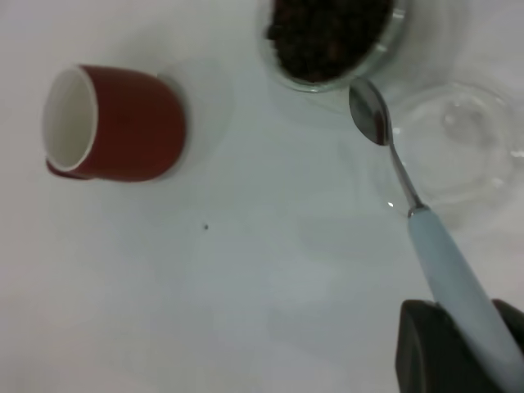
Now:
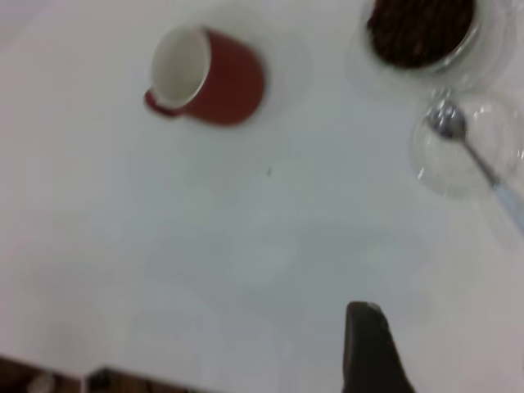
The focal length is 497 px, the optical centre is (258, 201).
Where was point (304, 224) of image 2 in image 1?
[253, 291]
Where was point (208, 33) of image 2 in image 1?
[91, 74]
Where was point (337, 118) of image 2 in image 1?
[272, 152]
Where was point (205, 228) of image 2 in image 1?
[147, 304]
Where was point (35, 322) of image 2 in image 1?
out of view
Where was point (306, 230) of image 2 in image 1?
[257, 298]
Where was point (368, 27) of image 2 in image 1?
[267, 35]
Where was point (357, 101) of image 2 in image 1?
[291, 129]
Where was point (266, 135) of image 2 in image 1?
[196, 184]
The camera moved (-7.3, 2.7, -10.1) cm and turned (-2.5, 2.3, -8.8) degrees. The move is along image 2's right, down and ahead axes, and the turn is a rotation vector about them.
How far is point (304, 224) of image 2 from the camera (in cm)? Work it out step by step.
Same point in image 1: (253, 291)
Lens distortion: small
Corrected for the turn = (253, 291) rotated by (2.5, -2.3, 8.8) degrees = (221, 266)
Disparity in x = 221 - 304 = -83 px
Pixels from centre = 221 - 258 = -37 px
Depth = (focal length * move right - pixels from centre * move ahead) / disparity = (497 * (-7.3) - (-37) * (-10.1)) / (-83) = (-3628.1 - 373.7) / (-83) = -4001.8 / (-83) = 48.2 cm
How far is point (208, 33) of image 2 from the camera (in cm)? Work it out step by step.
Same point in image 1: (91, 74)
Lens distortion: small
Corrected for the turn = (91, 74) rotated by (2.5, -2.3, 8.8) degrees = (90, 22)
Disparity in x = 90 - 208 = -118 px
Pixels from centre = 90 - 258 = -168 px
Depth = (focal length * move right - pixels from centre * move ahead) / disparity = (497 * (-7.3) - (-168) * (-10.1)) / (-118) = (-3628.1 - 1696.8) / (-118) = -5324.9 / (-118) = 45.1 cm
